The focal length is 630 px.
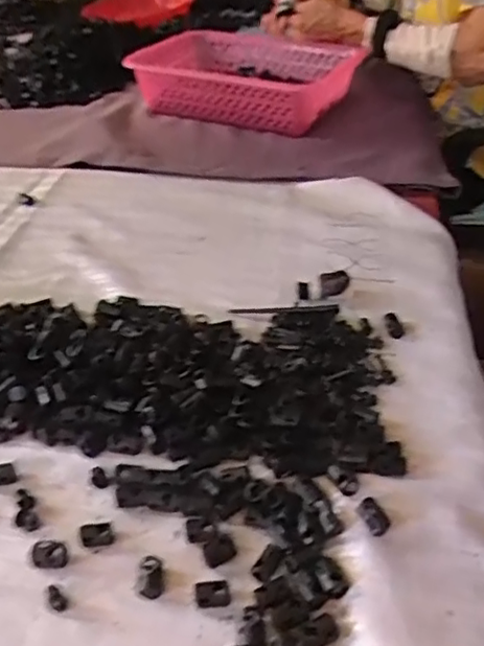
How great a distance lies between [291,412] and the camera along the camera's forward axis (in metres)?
0.40

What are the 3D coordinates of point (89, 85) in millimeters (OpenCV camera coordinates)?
(-217, -339, 879)

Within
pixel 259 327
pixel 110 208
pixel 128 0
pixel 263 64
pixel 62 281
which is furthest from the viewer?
pixel 128 0

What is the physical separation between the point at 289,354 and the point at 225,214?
0.23 metres

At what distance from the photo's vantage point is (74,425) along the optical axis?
40.5 centimetres

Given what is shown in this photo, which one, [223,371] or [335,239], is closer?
[223,371]

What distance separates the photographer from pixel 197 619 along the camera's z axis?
0.32 metres

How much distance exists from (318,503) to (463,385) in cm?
14.5

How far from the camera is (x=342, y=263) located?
1.777ft

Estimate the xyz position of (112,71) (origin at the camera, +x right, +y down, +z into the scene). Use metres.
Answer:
(-0.188, -0.365, 0.894)

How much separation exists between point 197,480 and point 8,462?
0.12 meters

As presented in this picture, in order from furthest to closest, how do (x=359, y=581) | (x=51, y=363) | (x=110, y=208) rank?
(x=110, y=208) > (x=51, y=363) > (x=359, y=581)

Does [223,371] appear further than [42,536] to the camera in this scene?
Yes

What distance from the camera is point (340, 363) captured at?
0.45 metres

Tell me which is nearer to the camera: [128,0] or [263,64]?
[263,64]

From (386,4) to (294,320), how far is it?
460 millimetres

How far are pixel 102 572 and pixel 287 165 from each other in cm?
45.9

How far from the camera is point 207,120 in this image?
2.553 feet

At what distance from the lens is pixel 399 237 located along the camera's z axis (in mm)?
560

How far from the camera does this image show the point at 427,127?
70.3 cm

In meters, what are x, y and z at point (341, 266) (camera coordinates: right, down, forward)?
(0.087, -0.050, 0.542)

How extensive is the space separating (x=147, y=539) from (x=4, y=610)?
79 mm

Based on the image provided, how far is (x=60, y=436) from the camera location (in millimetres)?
406
